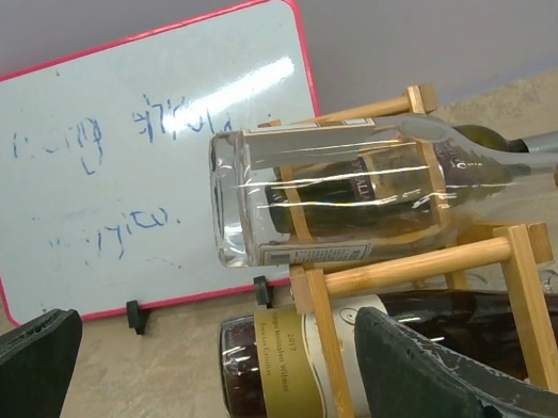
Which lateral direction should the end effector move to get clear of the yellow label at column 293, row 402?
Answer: left
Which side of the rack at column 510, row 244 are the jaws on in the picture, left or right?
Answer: left
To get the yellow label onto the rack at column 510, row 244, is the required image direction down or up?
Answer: up
